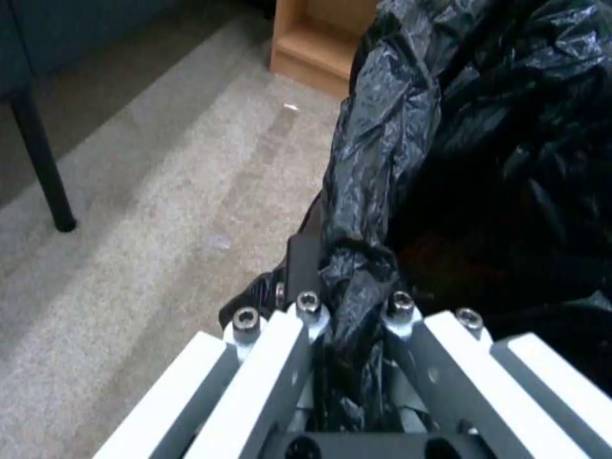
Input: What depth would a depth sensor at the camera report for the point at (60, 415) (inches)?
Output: The point at (60, 415) sits about 14.1 inches away.
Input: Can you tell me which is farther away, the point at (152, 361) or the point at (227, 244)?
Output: Probably the point at (227, 244).
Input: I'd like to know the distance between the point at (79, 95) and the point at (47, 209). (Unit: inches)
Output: ~11.0 inches
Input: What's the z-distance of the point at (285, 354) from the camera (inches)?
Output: Estimated at 3.1 inches.
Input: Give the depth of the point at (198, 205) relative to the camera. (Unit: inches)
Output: About 22.7 inches from the camera.
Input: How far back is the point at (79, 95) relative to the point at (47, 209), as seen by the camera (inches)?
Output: Around 7.1 inches, I think.
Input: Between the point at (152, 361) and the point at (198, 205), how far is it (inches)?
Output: Straight line: 9.2 inches.
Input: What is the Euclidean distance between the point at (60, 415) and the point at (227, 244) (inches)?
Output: Straight line: 10.7 inches.
